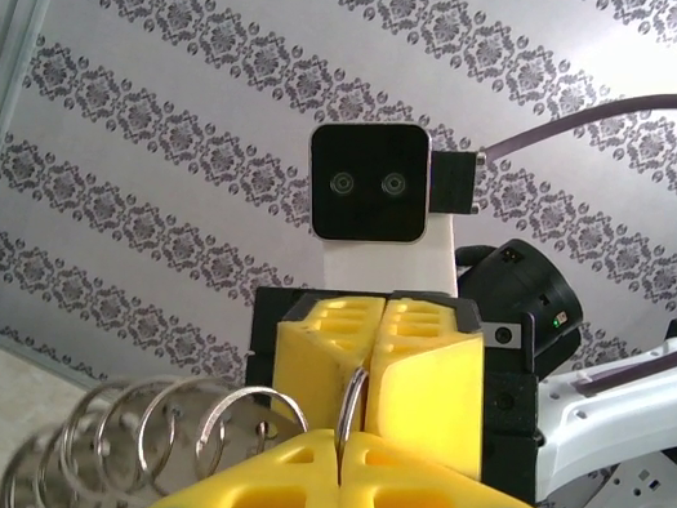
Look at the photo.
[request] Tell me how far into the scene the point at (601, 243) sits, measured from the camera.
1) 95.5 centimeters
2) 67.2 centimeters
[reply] 2
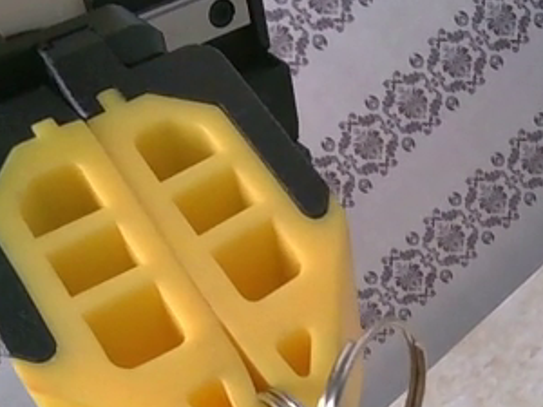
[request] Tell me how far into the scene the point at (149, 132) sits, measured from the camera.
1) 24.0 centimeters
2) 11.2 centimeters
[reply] 2
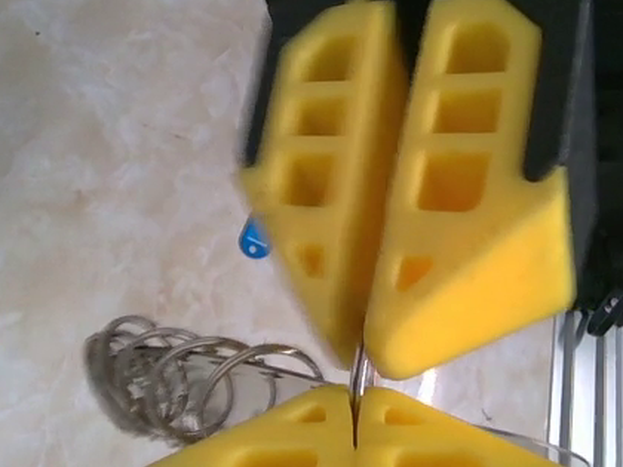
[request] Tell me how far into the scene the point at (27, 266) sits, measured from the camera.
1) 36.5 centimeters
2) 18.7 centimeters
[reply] 1
